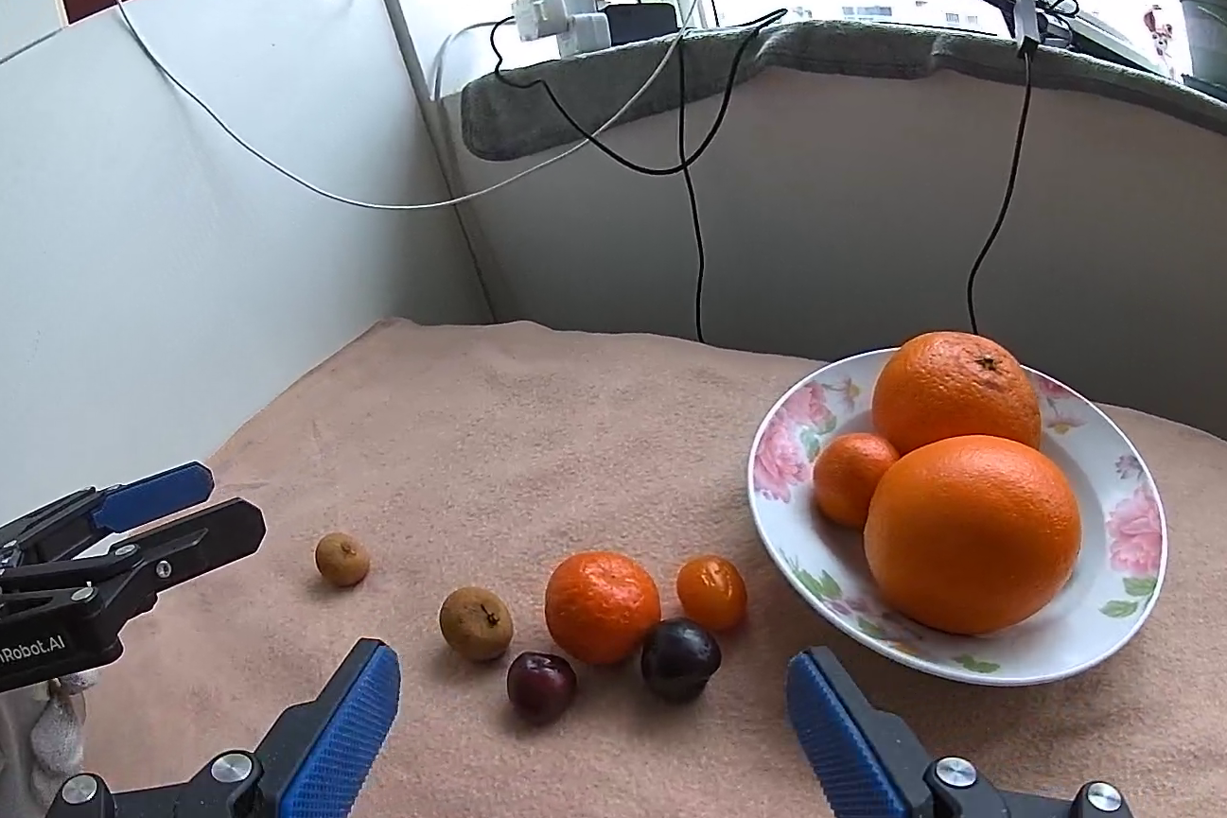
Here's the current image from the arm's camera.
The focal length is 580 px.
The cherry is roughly 0.9 inches across.
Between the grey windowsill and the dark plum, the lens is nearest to the dark plum.
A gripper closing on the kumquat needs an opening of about 0.9 inches.
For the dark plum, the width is 1.0 inches.
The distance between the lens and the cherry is 7.4 inches.
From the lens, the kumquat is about 7.7 inches away.
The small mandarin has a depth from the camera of 7.6 inches.
